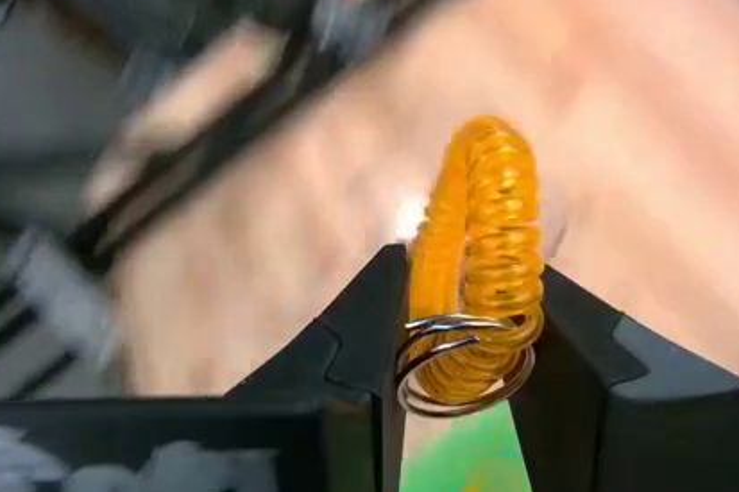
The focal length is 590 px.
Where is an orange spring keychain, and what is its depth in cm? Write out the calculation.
Location: (484, 244)
Endpoints: (410, 260), (540, 275)
Apparent size = √((540 - 410)² + (275 - 260)²) = 131 px
Actual size ≈ 2.1 cm
Depth = focal length · actual size / apparent size = 590 · 2.1 / 131 = 9.5 cm
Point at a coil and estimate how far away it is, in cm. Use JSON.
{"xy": [489, 197], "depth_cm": 9.9}
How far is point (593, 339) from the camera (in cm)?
7.0
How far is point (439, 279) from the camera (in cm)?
9.2
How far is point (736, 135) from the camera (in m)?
0.454
